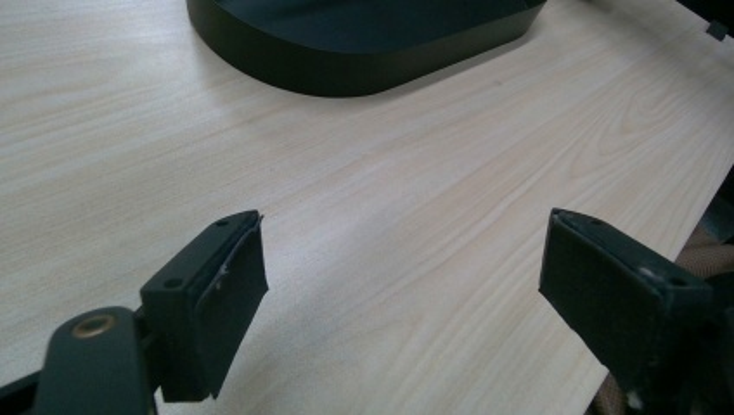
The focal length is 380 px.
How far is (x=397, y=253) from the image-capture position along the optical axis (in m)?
0.167

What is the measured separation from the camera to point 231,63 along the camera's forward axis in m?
0.198

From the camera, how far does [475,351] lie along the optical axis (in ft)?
0.499

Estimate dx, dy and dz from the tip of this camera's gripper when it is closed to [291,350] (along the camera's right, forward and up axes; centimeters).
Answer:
(-3.7, 2.1, -4.4)

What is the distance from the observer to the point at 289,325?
5.46 inches

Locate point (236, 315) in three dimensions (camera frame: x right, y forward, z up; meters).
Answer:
(-0.028, 0.081, -0.023)

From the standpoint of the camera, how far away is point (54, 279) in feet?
0.415

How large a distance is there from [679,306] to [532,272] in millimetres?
123

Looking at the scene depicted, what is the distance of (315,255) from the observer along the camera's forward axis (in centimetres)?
15.6

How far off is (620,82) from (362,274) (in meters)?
0.292

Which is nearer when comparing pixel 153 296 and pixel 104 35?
pixel 153 296

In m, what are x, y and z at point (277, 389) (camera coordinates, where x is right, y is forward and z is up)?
(-0.030, 0.126, -0.062)

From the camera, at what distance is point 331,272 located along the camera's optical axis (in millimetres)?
154

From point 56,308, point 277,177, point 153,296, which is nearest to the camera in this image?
point 153,296

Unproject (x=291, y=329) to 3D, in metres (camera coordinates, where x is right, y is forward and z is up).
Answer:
(-0.028, 0.138, -0.045)

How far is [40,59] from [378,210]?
6.64 inches

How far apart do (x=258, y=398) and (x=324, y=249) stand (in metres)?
0.060

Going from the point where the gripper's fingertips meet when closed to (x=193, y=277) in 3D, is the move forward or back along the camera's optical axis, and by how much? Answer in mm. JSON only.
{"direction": "back", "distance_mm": 47}

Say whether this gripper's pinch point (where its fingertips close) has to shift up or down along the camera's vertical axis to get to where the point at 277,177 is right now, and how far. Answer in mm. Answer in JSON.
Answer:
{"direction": "up", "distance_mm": 21}

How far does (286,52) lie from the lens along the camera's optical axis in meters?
0.181

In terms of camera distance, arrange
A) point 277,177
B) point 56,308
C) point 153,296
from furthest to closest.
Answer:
point 277,177, point 56,308, point 153,296

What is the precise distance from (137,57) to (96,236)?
9.9cm

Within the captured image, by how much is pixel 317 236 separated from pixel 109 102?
112 mm

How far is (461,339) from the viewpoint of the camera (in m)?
0.153

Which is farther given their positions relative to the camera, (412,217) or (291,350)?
(412,217)

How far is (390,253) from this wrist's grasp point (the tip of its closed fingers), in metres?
0.054

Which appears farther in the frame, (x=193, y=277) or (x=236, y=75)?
(x=236, y=75)
